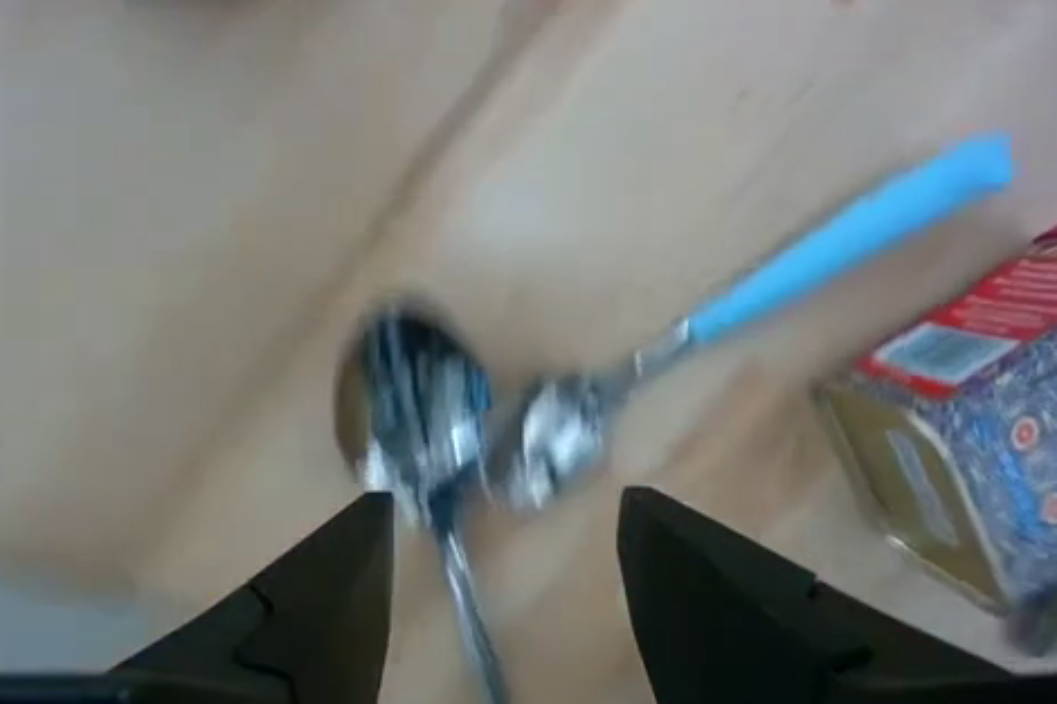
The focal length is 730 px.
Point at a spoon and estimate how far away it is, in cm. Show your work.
Pixel: (549, 448)
Edge pixels: (488, 480), (985, 135)
Size in the image = √((985 - 488)² + (480 - 135)²) = 605 px
Real size ≈ 16.3 cm
Depth = focal length × real size / size in the image = 730 × 16.3 / 605 = 19.7 cm
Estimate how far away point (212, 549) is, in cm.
19.3
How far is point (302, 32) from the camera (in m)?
0.17
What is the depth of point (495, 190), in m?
0.18
